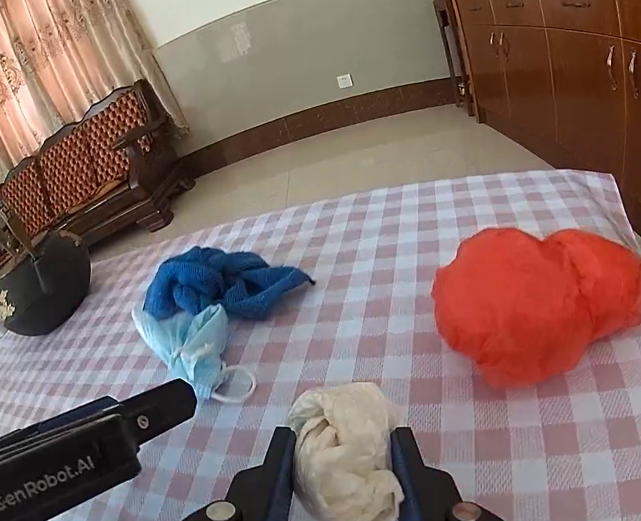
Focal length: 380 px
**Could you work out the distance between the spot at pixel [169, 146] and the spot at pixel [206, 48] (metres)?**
0.684 metres.

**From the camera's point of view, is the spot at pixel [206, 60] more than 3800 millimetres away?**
No.

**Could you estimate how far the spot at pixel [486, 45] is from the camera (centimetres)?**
142.3 centimetres.

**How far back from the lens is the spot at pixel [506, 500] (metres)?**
0.106 metres.

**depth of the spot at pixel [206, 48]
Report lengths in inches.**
82.2 inches.

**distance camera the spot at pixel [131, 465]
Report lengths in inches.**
3.7 inches.

